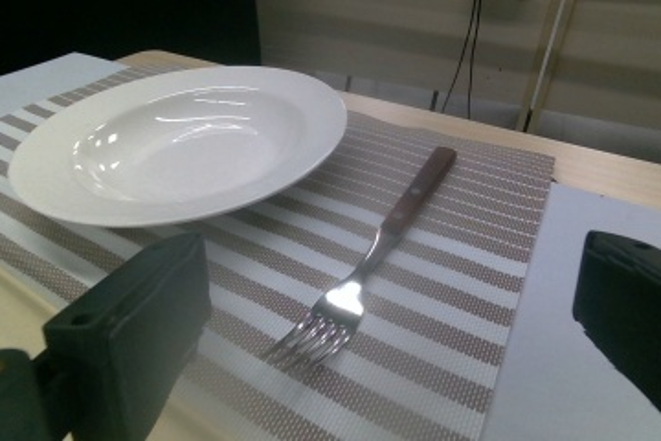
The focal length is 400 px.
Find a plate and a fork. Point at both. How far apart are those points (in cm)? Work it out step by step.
Plate: pixel (186, 142), depth ≈ 31.0 cm
Fork: pixel (322, 333), depth ≈ 18.4 cm
Difference across the image ≈ 16.2 cm
Depth difference = 31.0 - 18.4 = 12.6 cm
Total distance = √(difference across the image² + depth difference²) = √(16.2² + 12.6²) = 20.5 cm
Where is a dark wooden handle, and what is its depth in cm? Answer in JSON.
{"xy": [432, 171], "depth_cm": 26.8}
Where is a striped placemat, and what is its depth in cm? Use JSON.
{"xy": [403, 390], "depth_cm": 16.3}
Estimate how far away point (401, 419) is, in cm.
15.4
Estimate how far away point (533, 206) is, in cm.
25.4
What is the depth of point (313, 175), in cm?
28.3
